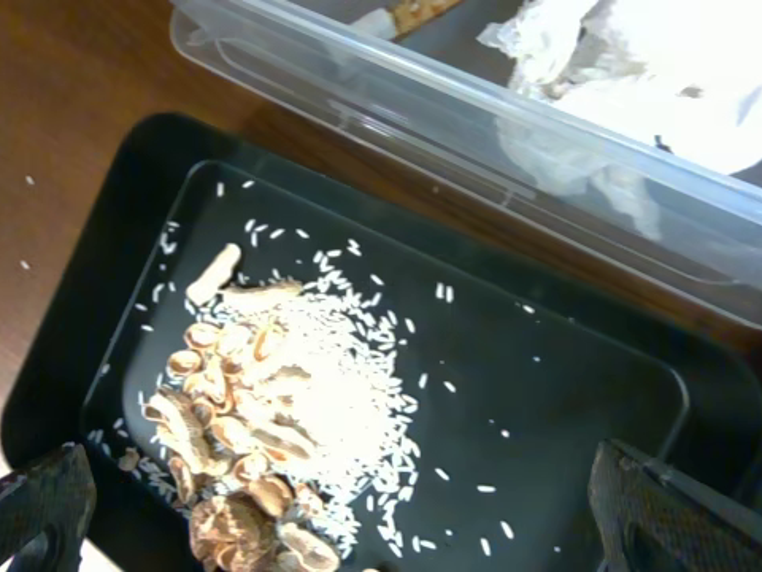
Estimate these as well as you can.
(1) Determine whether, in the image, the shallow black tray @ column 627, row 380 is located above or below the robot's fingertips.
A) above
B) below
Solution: A
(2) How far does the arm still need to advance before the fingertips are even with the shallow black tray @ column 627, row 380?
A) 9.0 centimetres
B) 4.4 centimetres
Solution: A
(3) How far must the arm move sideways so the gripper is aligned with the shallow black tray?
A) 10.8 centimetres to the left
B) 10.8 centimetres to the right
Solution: B
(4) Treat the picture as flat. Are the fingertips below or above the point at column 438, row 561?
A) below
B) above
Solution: B
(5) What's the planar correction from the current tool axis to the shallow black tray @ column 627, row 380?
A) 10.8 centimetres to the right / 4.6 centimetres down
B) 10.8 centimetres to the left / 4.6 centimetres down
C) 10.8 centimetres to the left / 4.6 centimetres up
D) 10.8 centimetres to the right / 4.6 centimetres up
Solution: A
